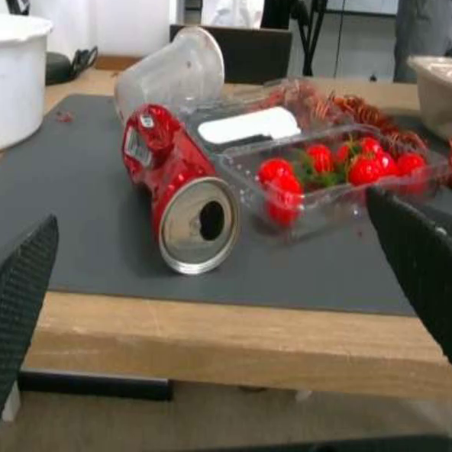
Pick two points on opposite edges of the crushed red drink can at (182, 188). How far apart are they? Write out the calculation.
Physical size ≈ 13.1 cm
Edge pixels: (149, 105), (215, 267)
Apparent size = √((215 − 149)² + (267 − 105)²) = 175 px
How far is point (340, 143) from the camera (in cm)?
37.8
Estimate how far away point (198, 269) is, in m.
0.24
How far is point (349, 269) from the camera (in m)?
0.25
